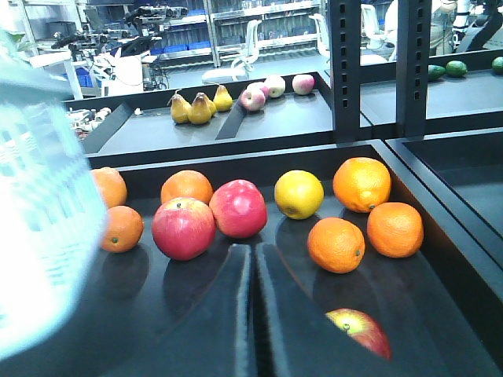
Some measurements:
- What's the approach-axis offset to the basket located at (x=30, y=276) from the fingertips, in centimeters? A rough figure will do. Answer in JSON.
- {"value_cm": 12}
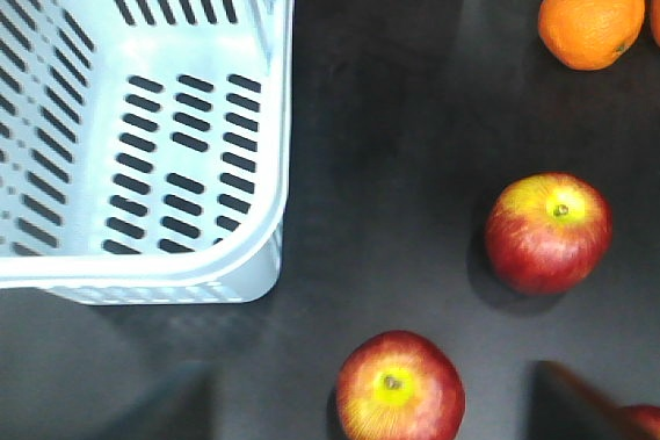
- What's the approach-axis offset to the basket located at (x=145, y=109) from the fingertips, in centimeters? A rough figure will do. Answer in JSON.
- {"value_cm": 37}
